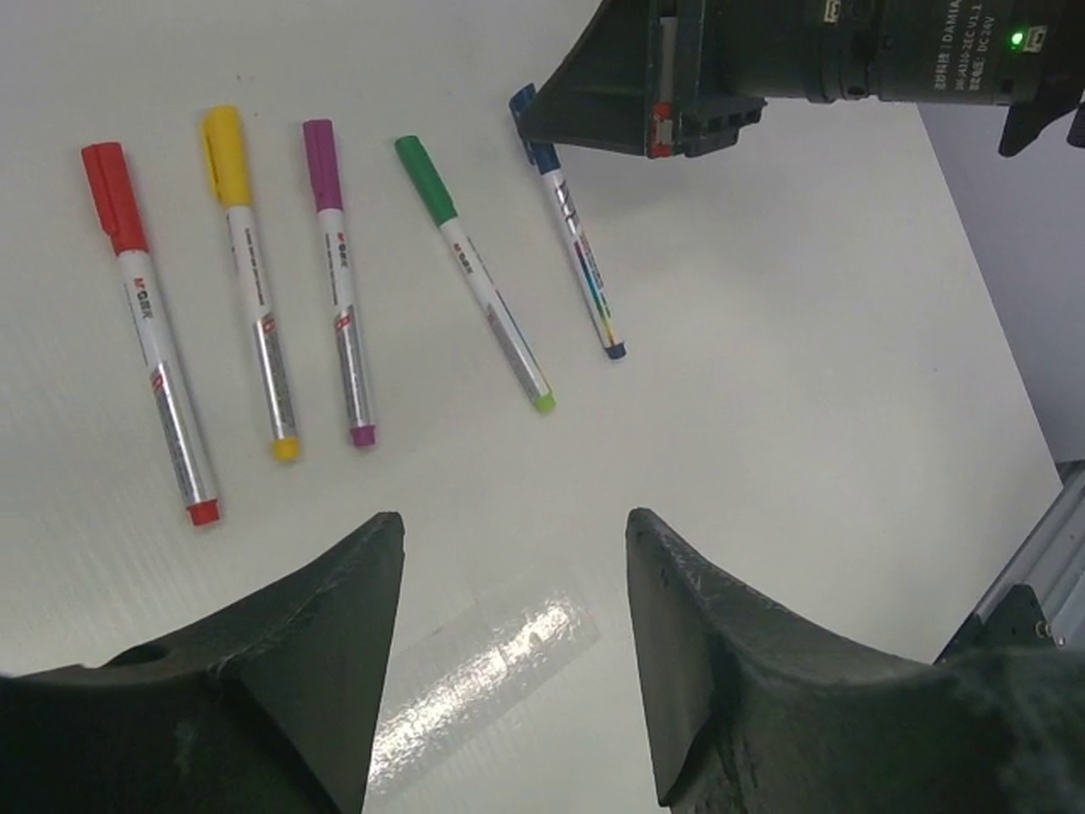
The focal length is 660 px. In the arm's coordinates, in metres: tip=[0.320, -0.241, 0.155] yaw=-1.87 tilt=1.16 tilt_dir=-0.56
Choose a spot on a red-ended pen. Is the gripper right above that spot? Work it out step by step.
Red-ended pen: pixel (104, 160)
Where the gripper would land: (350, 549)
Offset right in the picture ≈ -0.102 m
Offset up in the picture ≈ 0.131 m
Picture right, in the arm's axes = (cos(yaw), sin(yaw)) = (cos(-1.87), sin(-1.87)) = (-0.295, -0.956)
Picture up, in the arm's axes = (-sin(yaw), cos(yaw)) = (0.956, -0.295)
Move = offset right × picture right + offset up × picture up = -0.102 × (-0.295, -0.956) + 0.131 × (0.956, -0.295) = (0.155, 0.059) m
Goal = tip + move = (0.320, -0.241) + (0.155, 0.059) = (0.475, -0.182) m
Length of the move = √(0.155² + 0.059²) = 0.166 m
Lined up (within 0.02 m)? 0.166 ≥ 0.02, so no
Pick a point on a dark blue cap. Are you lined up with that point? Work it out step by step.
Dark blue cap: pixel (539, 153)
Where the gripper would land: (350, 549)
Offset right in the picture ≈ 0.075 m
Offset up in the picture ≈ 0.199 m
Picture right, in the arm's axes = (cos(yaw), sin(yaw)) = (cos(-1.87), sin(-1.87)) = (-0.295, -0.956)
Picture up, in the arm's axes = (-sin(yaw), cos(yaw)) = (0.956, -0.295)
Move = offset right × picture right + offset up × picture up = 0.075 × (-0.295, -0.956) + 0.199 × (0.956, -0.295) = (0.168, -0.130) m
Goal = tip + move = (0.320, -0.241) + (0.168, -0.130) = (0.488, -0.371) m
Length of the move = √(0.168² + (-0.130)²) = 0.212 m
Lined up (within 0.02 m)? 0.212 ≥ 0.02, so no
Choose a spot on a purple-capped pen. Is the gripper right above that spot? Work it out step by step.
Purple-capped pen: pixel (317, 131)
Where the gripper would land: (350, 549)
Offset right in the picture ≈ -0.032 m
Offset up in the picture ≈ 0.170 m
Picture right, in the arm's axes = (cos(yaw), sin(yaw)) = (cos(-1.87), sin(-1.87)) = (-0.295, -0.956)
Picture up, in the arm's axes = (-sin(yaw), cos(yaw)) = (0.956, -0.295)
Move = offset right × picture right + offset up × picture up = -0.032 × (-0.295, -0.956) + 0.170 × (0.956, -0.295) = (0.172, -0.020) m
Goal = tip + move = (0.320, -0.241) + (0.172, -0.020) = (0.492, -0.261) m
Length of the move = √(0.172² + (-0.020)²) = 0.173 m
Lined up (within 0.02 m)? 0.173 ≥ 0.02, so no
